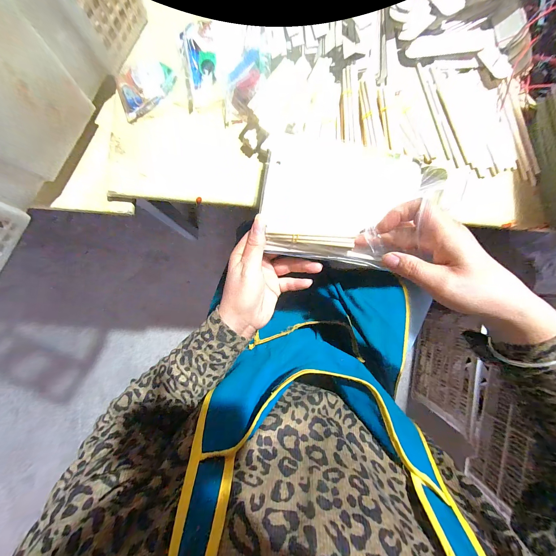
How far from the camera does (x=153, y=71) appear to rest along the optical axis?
319 millimetres

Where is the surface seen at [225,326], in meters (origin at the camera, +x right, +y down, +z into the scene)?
(-0.061, 0.056, 0.280)

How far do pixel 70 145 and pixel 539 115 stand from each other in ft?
2.061

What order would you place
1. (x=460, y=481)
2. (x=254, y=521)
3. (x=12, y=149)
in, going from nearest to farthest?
(x=254, y=521) < (x=460, y=481) < (x=12, y=149)

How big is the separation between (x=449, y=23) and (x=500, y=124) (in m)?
0.158

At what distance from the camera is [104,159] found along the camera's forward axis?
33.4 centimetres

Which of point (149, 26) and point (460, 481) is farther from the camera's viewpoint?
point (149, 26)

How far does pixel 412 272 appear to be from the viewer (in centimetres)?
23.5

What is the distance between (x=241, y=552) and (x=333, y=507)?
0.207 feet

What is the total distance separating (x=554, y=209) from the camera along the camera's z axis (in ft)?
1.097

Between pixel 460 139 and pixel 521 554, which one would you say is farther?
pixel 460 139

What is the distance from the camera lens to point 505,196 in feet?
1.122

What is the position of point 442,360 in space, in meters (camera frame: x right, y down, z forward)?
(0.610, 0.307, 0.900)

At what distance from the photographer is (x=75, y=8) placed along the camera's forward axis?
0.254m

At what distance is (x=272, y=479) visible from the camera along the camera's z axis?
18.3cm

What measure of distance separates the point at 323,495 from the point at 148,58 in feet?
1.672

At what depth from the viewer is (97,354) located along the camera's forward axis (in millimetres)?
1033

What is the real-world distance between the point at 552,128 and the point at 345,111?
278mm

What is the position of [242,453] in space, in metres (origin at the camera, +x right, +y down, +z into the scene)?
(-0.029, 0.145, 0.200)

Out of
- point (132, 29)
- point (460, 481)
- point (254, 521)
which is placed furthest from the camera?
point (132, 29)

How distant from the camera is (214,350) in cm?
28.4

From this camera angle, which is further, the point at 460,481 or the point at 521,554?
the point at 460,481

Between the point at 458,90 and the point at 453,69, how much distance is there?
0.099 feet
